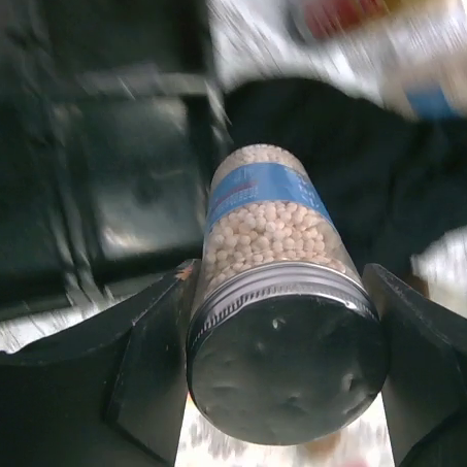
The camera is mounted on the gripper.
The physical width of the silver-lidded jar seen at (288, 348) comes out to 48 mm.
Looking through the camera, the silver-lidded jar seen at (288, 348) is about 104 mm away.
